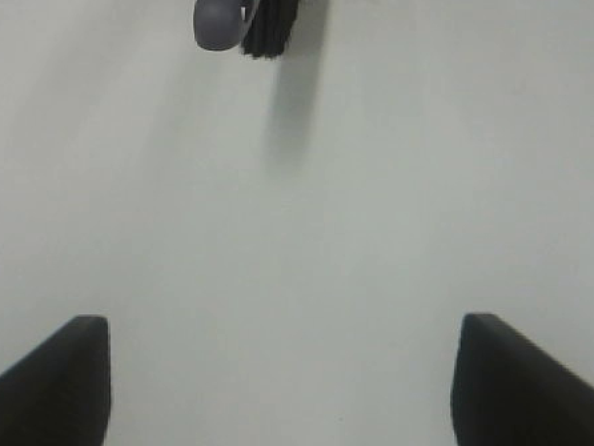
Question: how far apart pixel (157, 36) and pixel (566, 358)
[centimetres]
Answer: approx. 36.7cm

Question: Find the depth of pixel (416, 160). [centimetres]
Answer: approx. 44.9cm

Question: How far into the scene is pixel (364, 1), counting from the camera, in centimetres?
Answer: approx. 54.9cm

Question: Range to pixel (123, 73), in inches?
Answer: approx. 19.3in

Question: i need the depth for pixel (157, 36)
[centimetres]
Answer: approx. 51.7cm

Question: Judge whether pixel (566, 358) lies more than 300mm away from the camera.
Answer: yes

